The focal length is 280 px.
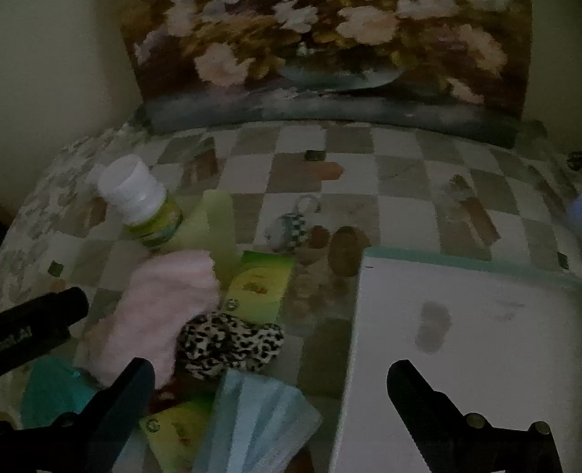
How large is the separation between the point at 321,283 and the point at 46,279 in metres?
0.372

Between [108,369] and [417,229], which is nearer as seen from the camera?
[108,369]

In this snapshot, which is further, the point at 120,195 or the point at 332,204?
the point at 332,204

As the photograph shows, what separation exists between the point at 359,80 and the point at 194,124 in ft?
0.884

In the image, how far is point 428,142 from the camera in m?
0.345

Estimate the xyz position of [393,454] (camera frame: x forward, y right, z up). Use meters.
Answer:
(0.158, 0.085, -0.164)

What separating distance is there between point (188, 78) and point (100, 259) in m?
0.300

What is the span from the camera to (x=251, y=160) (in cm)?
35.9

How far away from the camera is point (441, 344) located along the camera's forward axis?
0.202 m

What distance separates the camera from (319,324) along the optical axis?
231mm

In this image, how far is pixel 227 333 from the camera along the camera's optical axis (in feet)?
0.621

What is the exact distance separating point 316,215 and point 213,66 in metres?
0.279

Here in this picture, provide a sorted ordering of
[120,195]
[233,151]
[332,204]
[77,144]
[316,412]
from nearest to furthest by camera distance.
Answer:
1. [316,412]
2. [120,195]
3. [332,204]
4. [233,151]
5. [77,144]

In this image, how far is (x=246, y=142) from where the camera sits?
38.2 cm

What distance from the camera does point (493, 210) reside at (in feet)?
0.892

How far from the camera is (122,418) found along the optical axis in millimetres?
63

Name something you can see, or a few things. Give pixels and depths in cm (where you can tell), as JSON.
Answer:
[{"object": "small keyring", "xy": [290, 225]}, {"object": "blue face mask", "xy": [259, 430], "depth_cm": 15.5}, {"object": "white tray", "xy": [494, 418]}, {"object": "flower painting", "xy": [331, 39], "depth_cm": 30.7}, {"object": "leopard-print scrunchie", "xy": [228, 344], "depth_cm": 18.8}, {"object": "fluffy pink sock", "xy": [158, 312], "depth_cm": 17.4}]

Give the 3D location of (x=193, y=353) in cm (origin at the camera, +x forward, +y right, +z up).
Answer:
(18.3, -7.1, -8.4)
